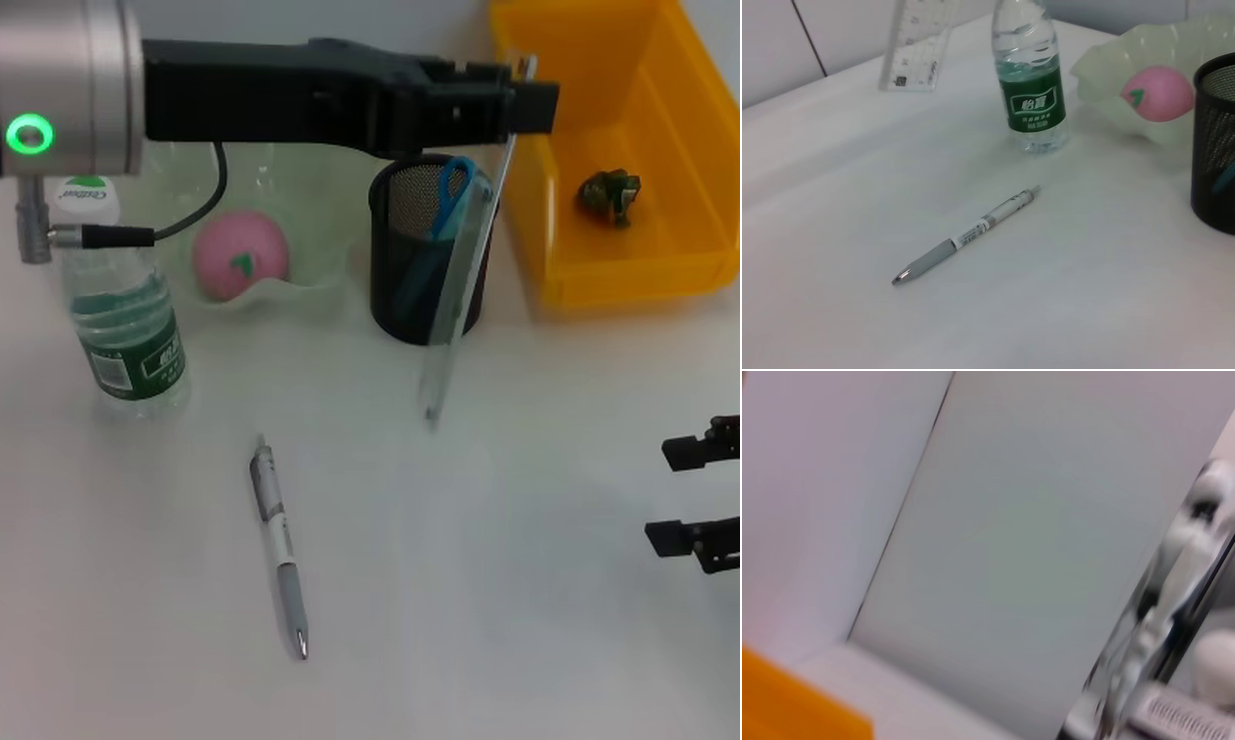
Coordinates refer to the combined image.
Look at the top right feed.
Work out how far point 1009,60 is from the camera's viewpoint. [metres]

I'd say 0.417 m.

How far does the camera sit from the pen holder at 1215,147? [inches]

11.9 in.

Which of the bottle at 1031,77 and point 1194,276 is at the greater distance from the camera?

The bottle at 1031,77 sits farther back.

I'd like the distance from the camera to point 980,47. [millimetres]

Looks like 770 mm.

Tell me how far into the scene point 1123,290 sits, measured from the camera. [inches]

Somewhere near 12.3 in.

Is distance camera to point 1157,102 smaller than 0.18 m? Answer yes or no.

No

